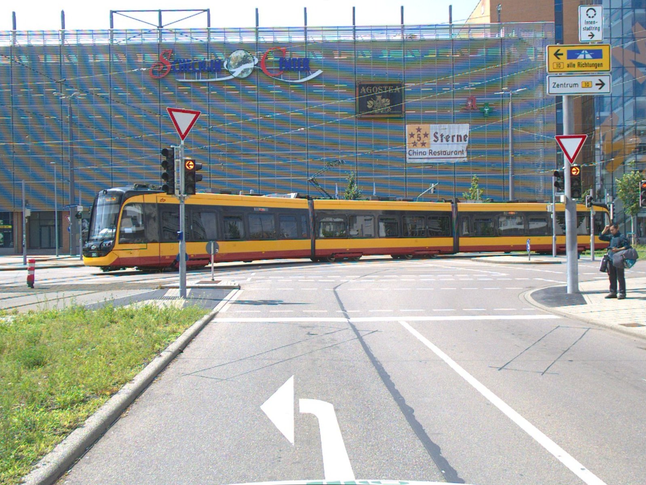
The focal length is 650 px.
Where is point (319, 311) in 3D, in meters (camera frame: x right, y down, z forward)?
(-0.08, 1.37, 13.67)

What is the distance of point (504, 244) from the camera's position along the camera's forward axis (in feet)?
140

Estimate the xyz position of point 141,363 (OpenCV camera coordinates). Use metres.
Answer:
(-2.06, 1.32, 7.44)

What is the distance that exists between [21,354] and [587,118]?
79552mm

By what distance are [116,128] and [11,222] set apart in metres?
15.3

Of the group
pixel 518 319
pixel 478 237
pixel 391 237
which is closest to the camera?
pixel 518 319

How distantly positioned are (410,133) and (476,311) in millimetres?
59407

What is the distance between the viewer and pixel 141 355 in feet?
25.0

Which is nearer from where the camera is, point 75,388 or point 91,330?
point 75,388

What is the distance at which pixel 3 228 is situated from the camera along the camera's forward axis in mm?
72029

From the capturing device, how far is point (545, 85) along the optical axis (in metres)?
17.0

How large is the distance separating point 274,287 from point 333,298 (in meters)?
3.47

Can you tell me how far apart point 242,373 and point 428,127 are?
6655 centimetres

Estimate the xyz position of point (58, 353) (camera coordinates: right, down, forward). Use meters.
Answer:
(-3.22, 1.28, 7.94)

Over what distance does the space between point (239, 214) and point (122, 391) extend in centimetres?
2544

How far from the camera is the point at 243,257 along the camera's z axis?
31.2 m

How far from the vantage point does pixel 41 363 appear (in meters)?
7.12

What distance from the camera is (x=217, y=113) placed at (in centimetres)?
7140

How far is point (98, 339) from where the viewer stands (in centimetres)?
889

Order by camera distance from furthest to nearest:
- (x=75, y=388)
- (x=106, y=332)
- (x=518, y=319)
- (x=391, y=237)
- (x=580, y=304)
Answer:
(x=391, y=237), (x=580, y=304), (x=518, y=319), (x=106, y=332), (x=75, y=388)

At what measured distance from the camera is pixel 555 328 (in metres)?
11.3

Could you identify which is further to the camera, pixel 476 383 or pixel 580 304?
pixel 580 304

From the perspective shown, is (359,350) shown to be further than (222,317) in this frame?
No
